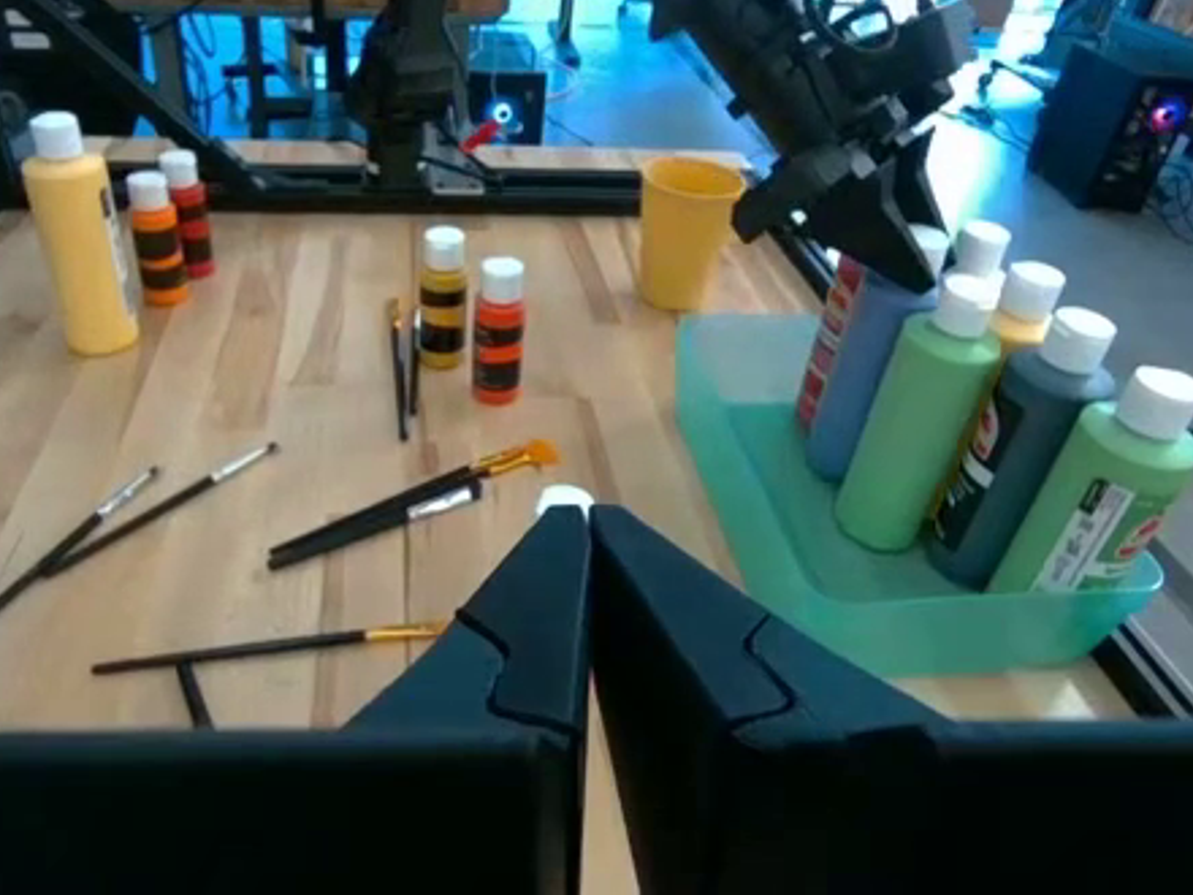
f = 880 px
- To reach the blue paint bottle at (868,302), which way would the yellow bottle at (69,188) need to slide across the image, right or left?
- right
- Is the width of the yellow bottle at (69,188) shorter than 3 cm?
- no
